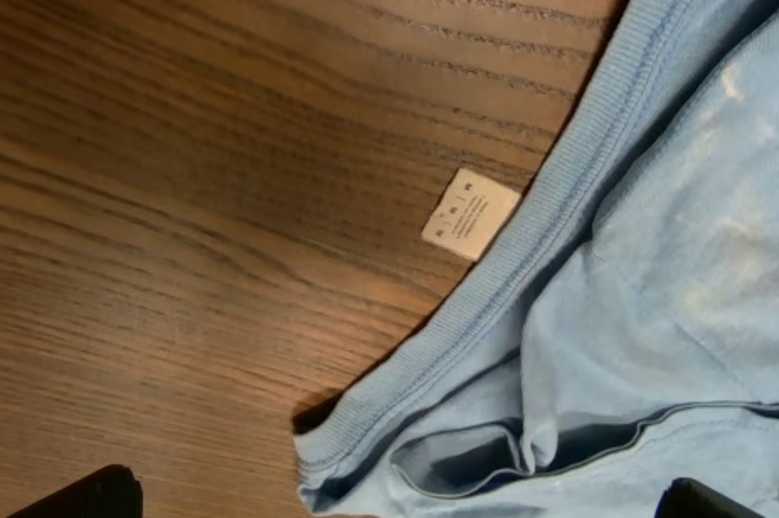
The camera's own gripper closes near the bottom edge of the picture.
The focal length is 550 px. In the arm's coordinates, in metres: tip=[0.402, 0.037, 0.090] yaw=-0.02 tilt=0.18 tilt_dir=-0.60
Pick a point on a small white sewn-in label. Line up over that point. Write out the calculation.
Small white sewn-in label: at (473, 211)
Spot straight below the gripper: (354, 251)
Offset right in the image ≈ 0.038 m
Offset up in the image ≈ 0.012 m
Image right, in the arm's axes = (cos(yaw), sin(yaw)) = (cos(-0.02), sin(-0.02)) = (1.000, -0.020)
Image up, in the arm's axes = (-sin(yaw), cos(yaw)) = (0.020, 1.000)
Move = offset right * image right + offset up * image up = 0.038 * (1.000, -0.020) + 0.012 * (0.020, 1.000) = (0.038, 0.011) m
New position = tip + move = (0.402, 0.037) + (0.038, 0.011) = (0.440, 0.048) m
Length of the move = sqrt(0.038^2 + 0.011^2) = 0.040 m
Already lined up (within 0.02 m)? 0.040 >= 0.02, so no
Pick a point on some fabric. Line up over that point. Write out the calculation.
Fabric: at (682, 333)
Spot straight below the gripper: (354, 251)
Offset right in the image ≈ 0.119 m
Offset up in the image ≈ -0.037 m
Image right, in the arm's axes = (cos(yaw), sin(yaw)) = (cos(-0.02), sin(-0.02)) = (1.000, -0.020)
Image up, in the arm's axes = (-sin(yaw), cos(yaw)) = (0.020, 1.000)
Move = offset right * image right + offset up * image up = 0.119 * (1.000, -0.020) + (-0.037) * (0.020, 1.000) = (0.118, -0.039) m
New position = tip + move = (0.402, 0.037) + (0.118, -0.039) = (0.520, -0.002) m
Length of the move = sqrt(0.118^2 + (-0.039)^2) = 0.124 m
Already lined up (within 0.02 m)? 0.124 >= 0.02, so no
